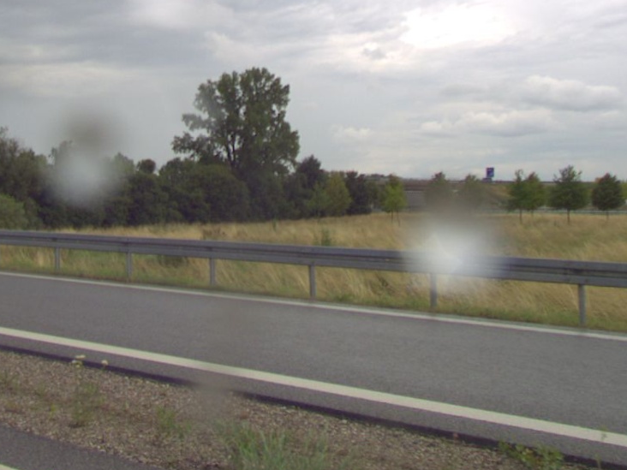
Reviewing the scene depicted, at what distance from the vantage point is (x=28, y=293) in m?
13.1

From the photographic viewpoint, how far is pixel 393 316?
1157cm

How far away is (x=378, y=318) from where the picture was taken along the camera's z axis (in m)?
11.6

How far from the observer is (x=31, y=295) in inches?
502

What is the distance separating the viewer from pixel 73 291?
13.3 m

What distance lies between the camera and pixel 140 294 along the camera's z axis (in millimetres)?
13427

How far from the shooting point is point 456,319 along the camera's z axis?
11914mm

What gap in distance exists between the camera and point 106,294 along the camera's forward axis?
43.8 feet

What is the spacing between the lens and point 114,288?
1433 cm
